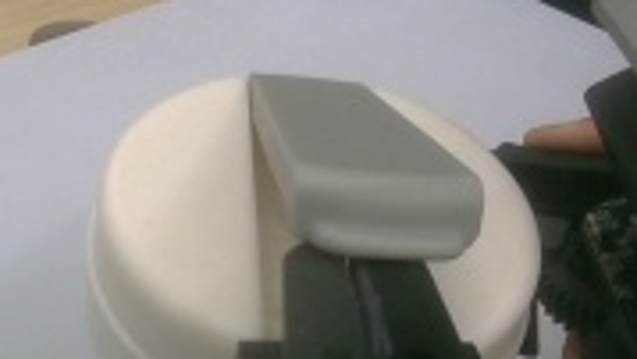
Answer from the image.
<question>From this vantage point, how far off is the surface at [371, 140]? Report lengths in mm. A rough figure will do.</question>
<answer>120 millimetres</answer>
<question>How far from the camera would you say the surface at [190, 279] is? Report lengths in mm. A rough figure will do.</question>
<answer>109 millimetres</answer>
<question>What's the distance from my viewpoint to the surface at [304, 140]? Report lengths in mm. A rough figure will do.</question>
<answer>114 millimetres</answer>
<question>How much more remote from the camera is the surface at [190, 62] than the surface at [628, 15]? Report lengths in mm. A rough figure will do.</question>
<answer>262 millimetres</answer>
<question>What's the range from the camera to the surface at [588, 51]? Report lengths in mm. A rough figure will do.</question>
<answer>482 millimetres</answer>
